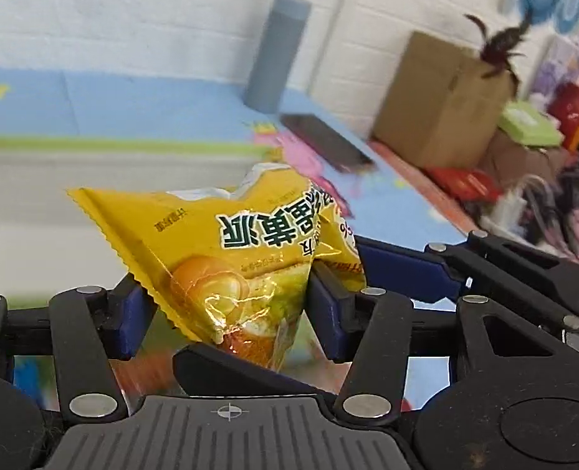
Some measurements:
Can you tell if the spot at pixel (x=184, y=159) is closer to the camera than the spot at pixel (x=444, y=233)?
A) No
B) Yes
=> B
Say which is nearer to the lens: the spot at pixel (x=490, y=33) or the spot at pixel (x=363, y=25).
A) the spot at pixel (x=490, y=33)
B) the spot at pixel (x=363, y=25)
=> B
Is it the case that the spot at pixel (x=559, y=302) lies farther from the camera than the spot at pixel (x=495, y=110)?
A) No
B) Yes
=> A
